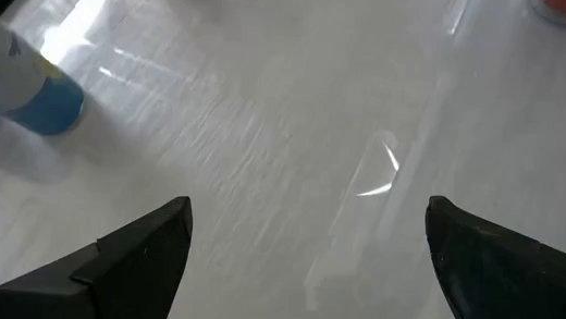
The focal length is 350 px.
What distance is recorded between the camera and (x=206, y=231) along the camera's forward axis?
296 millimetres

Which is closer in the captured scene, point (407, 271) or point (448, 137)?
point (407, 271)

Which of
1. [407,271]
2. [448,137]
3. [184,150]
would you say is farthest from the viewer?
[184,150]

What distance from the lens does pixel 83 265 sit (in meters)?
0.065

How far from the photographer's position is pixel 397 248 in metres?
0.270

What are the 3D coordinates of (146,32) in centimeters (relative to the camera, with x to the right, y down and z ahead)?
(-15.1, -14.1, 38.3)

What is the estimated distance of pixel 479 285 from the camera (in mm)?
82

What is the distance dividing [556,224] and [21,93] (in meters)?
0.434

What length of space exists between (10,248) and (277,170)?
255mm

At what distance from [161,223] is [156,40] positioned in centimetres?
34.2

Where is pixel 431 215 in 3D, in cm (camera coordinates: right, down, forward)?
(4.4, 1.6, 10.5)

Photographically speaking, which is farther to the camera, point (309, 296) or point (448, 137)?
point (448, 137)

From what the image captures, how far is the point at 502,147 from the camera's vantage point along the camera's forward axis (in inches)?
11.27

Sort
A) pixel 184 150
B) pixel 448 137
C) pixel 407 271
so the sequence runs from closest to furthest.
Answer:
pixel 407 271 < pixel 448 137 < pixel 184 150

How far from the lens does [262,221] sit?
292mm

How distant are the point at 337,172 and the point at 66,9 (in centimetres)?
38.0

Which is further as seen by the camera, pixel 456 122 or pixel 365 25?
pixel 365 25

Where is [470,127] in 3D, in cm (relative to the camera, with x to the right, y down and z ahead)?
(15.7, -2.6, 29.5)

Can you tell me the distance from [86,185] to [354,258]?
0.823 ft

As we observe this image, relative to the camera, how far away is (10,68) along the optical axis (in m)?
0.272

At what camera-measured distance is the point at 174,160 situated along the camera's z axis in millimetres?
323

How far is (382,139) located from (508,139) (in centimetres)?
10.0

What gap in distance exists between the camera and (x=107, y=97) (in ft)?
1.178
